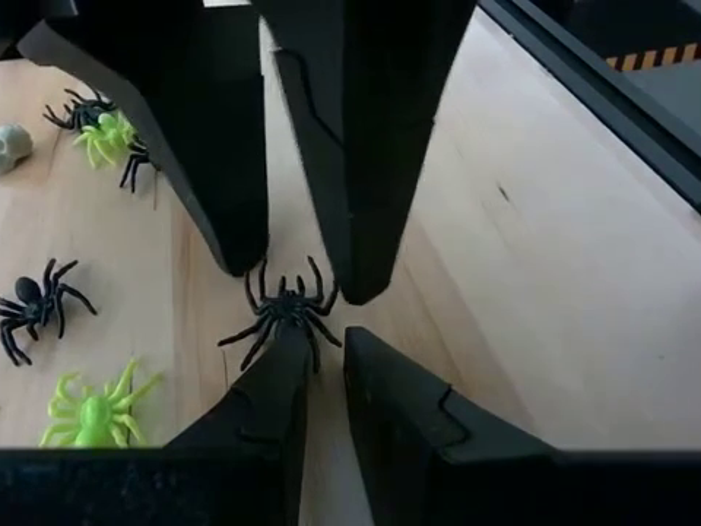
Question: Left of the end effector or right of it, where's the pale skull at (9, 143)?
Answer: left

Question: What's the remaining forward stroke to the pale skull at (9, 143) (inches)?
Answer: approximately 3.2 inches

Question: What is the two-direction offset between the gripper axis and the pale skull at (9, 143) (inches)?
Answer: left: 4.4 inches / up: 1.5 inches

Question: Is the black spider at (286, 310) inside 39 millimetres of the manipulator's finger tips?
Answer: yep

